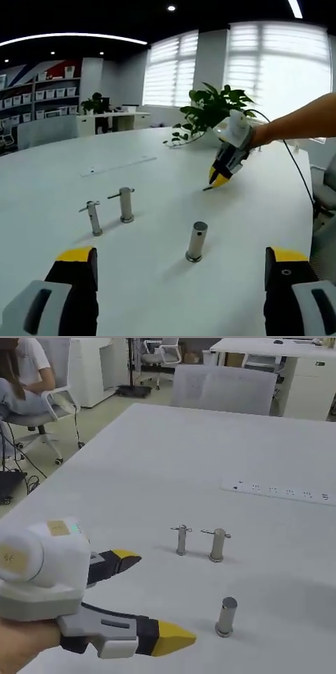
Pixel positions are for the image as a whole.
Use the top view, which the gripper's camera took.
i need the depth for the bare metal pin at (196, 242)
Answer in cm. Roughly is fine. 20 centimeters
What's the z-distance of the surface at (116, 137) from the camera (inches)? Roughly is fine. 37 inches
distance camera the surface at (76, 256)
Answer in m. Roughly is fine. 0.08 meters
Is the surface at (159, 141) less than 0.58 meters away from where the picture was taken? nope
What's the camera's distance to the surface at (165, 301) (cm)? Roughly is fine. 15 centimeters
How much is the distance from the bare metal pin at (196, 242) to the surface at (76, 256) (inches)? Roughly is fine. 6 inches
